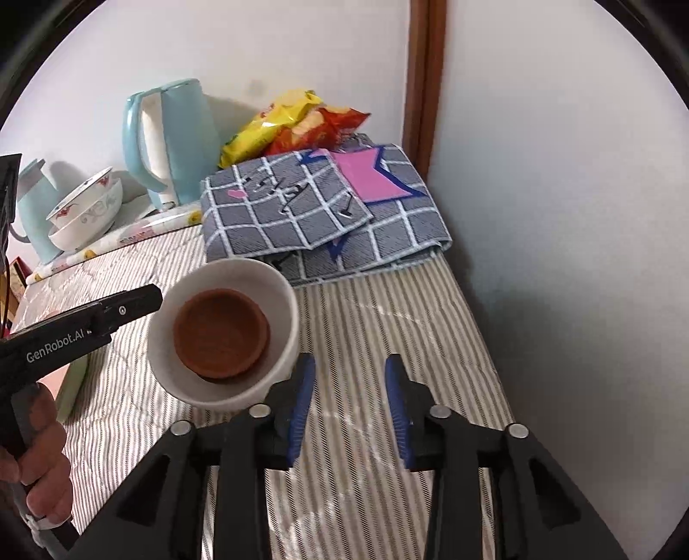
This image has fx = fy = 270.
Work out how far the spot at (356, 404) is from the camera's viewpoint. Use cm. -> 19.3 cm.
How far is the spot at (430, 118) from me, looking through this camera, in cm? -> 41.0 cm.
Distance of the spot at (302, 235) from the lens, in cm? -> 26.4 cm.
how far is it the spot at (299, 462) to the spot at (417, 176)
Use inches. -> 12.4 in.
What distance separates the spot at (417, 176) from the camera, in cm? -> 29.0 cm.
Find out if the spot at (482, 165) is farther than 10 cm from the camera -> Yes.
